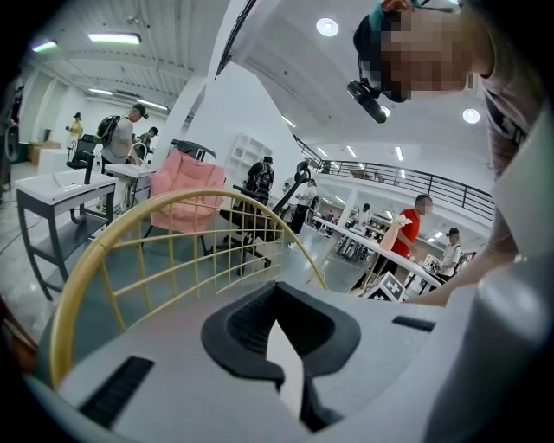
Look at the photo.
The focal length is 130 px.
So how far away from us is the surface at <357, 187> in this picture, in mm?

4927

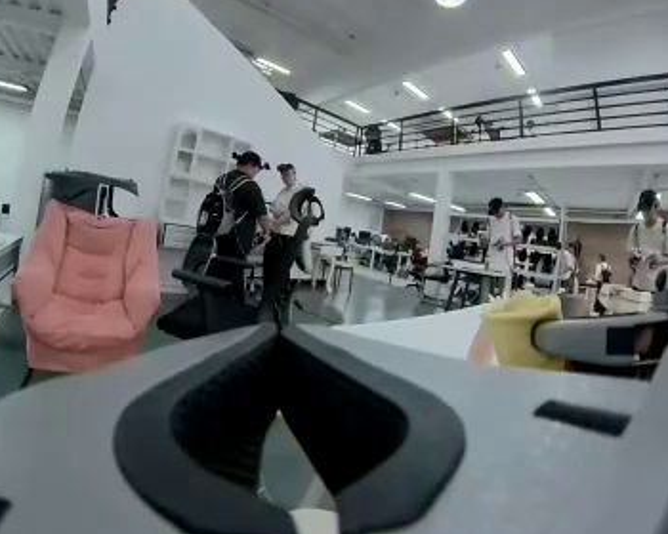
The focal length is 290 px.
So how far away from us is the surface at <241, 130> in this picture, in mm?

3375

